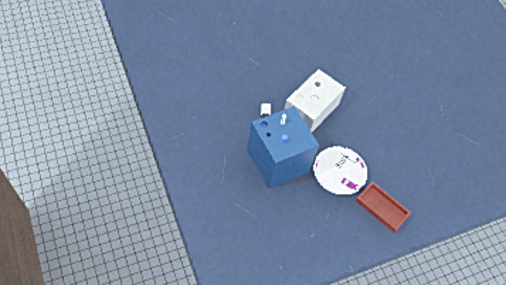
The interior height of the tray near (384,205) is 8 mm.
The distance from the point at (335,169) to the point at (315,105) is 101 mm.
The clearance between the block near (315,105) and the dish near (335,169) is 38 mm.
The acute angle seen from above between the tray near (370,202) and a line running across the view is 43°.
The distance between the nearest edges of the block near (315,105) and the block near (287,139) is 23 mm.
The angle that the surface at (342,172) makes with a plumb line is 90°.
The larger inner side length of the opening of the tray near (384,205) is 65 mm.
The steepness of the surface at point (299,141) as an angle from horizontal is 0°.
